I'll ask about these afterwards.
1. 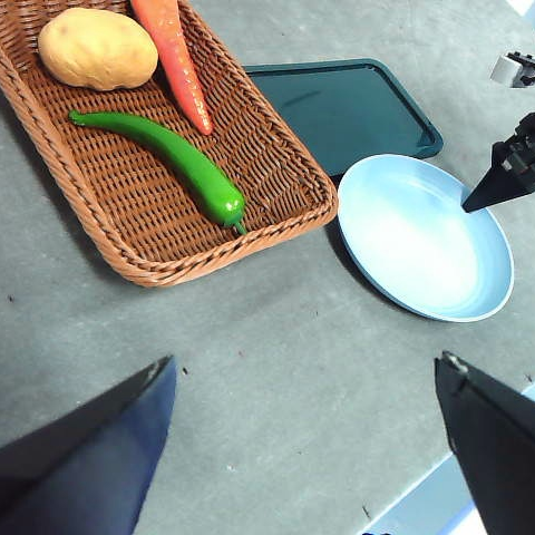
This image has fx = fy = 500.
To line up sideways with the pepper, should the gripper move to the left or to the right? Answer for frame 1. left
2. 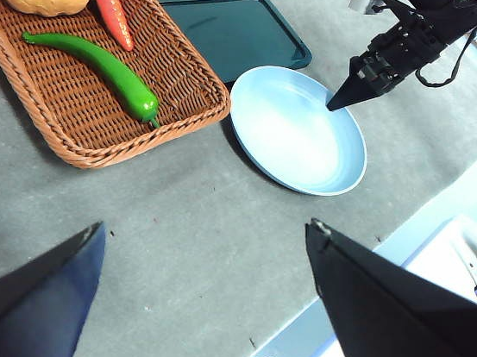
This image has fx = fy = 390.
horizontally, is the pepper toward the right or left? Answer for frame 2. left
